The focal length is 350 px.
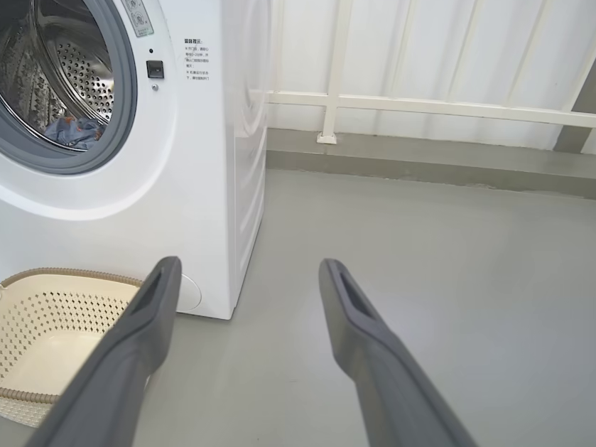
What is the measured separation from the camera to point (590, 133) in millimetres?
1395

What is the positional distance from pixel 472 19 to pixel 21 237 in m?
1.33

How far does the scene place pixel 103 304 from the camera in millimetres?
574

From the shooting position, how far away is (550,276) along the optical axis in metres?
0.90

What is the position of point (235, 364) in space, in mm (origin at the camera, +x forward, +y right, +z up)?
(593, -106, -239)

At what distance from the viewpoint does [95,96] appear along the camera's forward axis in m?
0.72

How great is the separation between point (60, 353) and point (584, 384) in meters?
0.89

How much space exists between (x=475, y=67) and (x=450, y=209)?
493mm

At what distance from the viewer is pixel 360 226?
3.355 ft

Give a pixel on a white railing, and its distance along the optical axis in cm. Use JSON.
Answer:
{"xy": [466, 108], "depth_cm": 126.4}

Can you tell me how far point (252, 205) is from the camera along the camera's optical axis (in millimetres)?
740

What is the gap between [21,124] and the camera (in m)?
0.52

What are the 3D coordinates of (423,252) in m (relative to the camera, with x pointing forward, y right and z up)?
(0.945, 0.308, -0.072)

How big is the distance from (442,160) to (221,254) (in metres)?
1.03

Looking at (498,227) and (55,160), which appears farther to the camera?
(498,227)

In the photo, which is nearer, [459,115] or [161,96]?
[161,96]

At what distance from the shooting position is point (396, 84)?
1.25 m

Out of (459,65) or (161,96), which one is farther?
(459,65)
